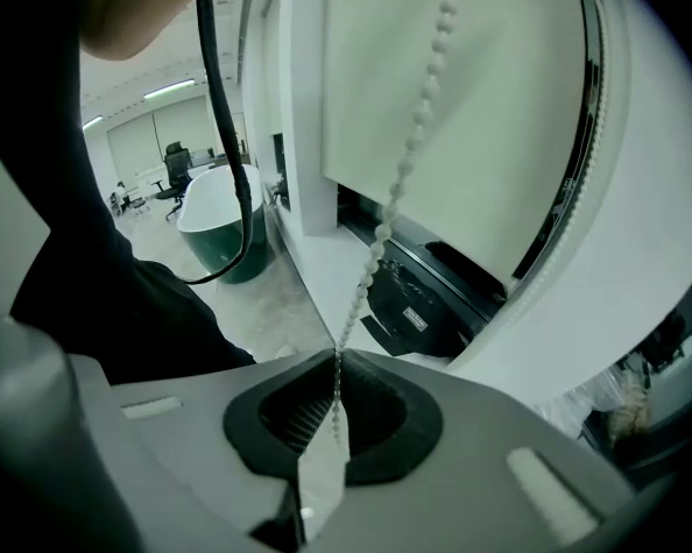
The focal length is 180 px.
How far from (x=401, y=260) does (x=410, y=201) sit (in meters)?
0.342

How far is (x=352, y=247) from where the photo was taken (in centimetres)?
76.7

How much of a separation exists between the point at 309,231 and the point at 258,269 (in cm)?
67.7

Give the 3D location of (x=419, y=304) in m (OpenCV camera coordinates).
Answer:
(0.178, 0.069, 0.405)

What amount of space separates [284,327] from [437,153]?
0.978m

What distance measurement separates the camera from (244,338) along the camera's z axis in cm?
88.1

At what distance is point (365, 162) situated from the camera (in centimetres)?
42.0

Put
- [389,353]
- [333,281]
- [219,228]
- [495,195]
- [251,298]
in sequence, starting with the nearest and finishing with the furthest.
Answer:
[495,195] < [389,353] < [333,281] < [219,228] < [251,298]

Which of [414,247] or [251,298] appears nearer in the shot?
[414,247]

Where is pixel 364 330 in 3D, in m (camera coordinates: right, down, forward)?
(0.051, 0.151, 0.485)

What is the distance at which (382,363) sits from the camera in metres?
0.086

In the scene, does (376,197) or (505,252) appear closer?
(505,252)

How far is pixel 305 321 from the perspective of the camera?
942 mm

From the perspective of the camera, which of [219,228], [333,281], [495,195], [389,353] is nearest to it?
[495,195]

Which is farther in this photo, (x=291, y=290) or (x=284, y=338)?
(x=291, y=290)

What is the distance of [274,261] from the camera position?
4.375 ft

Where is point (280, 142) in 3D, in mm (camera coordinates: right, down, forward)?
(-765, -1554, 1639)

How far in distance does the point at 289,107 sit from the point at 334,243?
591 millimetres

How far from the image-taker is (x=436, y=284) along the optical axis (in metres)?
0.574

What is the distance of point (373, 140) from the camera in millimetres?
360

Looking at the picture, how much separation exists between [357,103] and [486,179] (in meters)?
0.389

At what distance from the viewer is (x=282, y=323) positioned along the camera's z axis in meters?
0.944

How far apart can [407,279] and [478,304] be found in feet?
0.927
